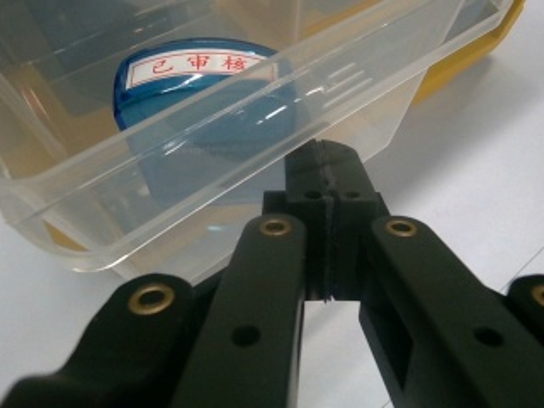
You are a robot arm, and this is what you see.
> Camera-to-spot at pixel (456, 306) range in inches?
2.3 in
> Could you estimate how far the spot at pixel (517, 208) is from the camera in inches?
10.8 in
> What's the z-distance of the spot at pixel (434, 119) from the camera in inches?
12.4 in
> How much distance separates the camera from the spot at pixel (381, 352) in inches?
3.1 in
